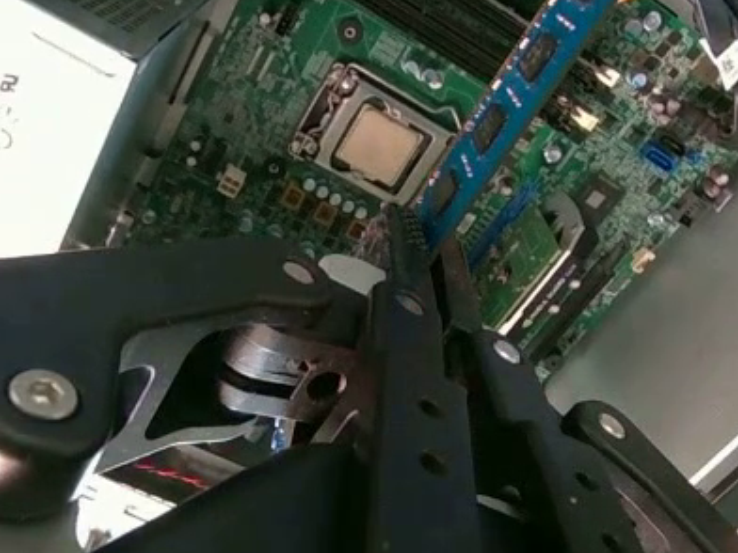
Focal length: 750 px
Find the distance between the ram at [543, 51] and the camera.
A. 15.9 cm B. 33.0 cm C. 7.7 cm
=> A.
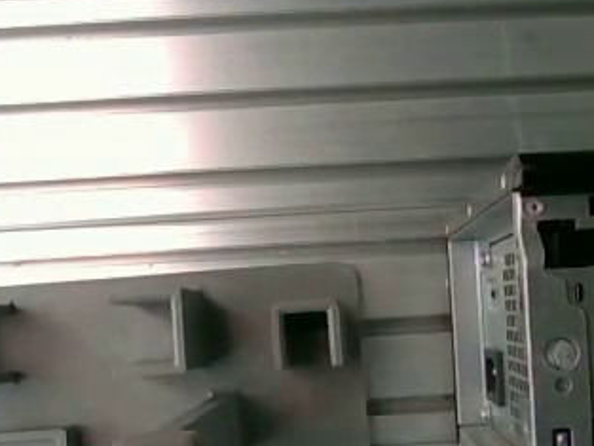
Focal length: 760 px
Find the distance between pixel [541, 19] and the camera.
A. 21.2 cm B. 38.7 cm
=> B.
